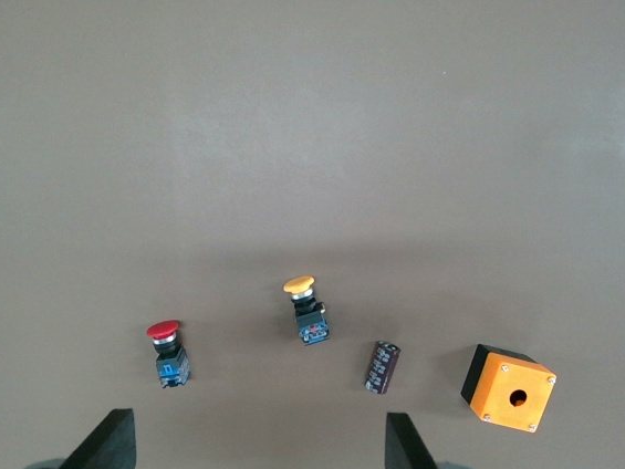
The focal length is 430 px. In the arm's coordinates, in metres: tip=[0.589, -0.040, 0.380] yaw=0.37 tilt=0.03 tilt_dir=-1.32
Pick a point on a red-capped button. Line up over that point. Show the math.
Red-capped button: pixel (160, 331)
Where the gripper would land: (282, 269)
Offset right in the image ≈ -0.150 m
Offset up in the image ≈ -0.071 m
Image right, in the arm's axes = (cos(yaw), sin(yaw)) = (cos(0.37), sin(0.37)) = (0.932, 0.362)
Image up, in the arm's axes = (-sin(yaw), cos(yaw)) = (-0.362, 0.932)
Move = offset right × image right + offset up × image up = -0.150 × (0.932, 0.362) + (-0.071) × (-0.362, 0.932) = (-0.114, -0.120) m
Target = tip + move = (0.589, -0.040) + (-0.114, -0.120) = (0.475, -0.160) m
Length of the move = √((-0.114)² + (-0.120)²) = 0.166 m
Lined up already (within 0.02 m)? 0.166 ≥ 0.02, so no
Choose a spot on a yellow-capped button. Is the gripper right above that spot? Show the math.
Yellow-capped button: pixel (301, 284)
Where the gripper would land: (282, 269)
Offset right in the image ≈ 0.023 m
Offset up in the image ≈ -0.014 m
Image right, in the arm's axes = (cos(yaw), sin(yaw)) = (cos(0.37), sin(0.37)) = (0.932, 0.362)
Image up, in the arm's axes = (-sin(yaw), cos(yaw)) = (-0.362, 0.932)
Move = offset right × image right + offset up × image up = 0.023 × (0.932, 0.362) + (-0.014) × (-0.362, 0.932) = (0.027, -0.005) m
Target = tip + move = (0.589, -0.040) + (0.027, -0.005) = (0.616, -0.045) m
Length of the move = √(0.027² + (-0.005)²) = 0.027 m
Lined up (within 0.02 m)? 0.027 ≥ 0.02, so no
